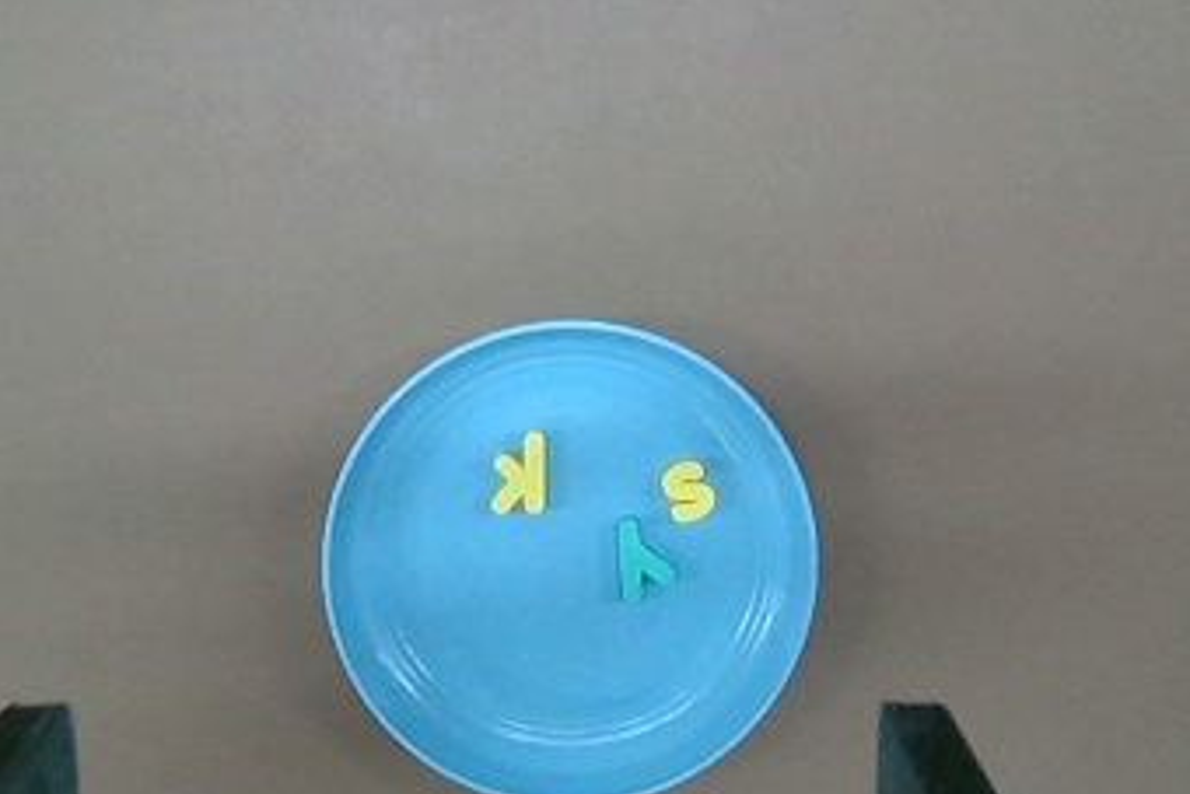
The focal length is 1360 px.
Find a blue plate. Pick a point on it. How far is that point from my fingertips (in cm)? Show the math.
Where the fingertips would meet: pixel (482, 734), depth ≈ 16.4 cm
Blue plate: pixel (575, 606), depth ≈ 55.8 cm
Ahead = object depth - fingertip depth = 55.8 - 16.4 = 39.4 cm
Right of the fingertips ≈ 1.4 cm
Down from the fingertips ≈ 9.6 cm
Total distance = √(ahead² + right² + down²) = √(39.4² + 1.4² + 9.6²) = 40.6 cm
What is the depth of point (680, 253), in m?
0.564
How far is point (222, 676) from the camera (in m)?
0.561
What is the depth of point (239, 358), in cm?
55.9
